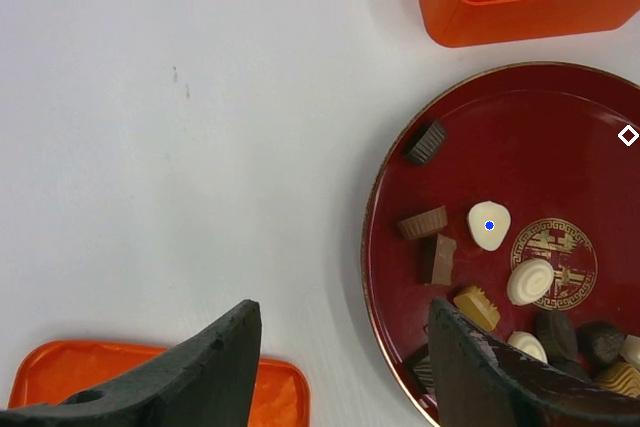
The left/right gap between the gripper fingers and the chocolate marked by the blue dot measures 10.2 centimetres to the right.
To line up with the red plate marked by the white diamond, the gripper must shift right.
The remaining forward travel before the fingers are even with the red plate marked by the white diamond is 22.0 centimetres.
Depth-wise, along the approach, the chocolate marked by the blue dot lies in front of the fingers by 13.3 centimetres.
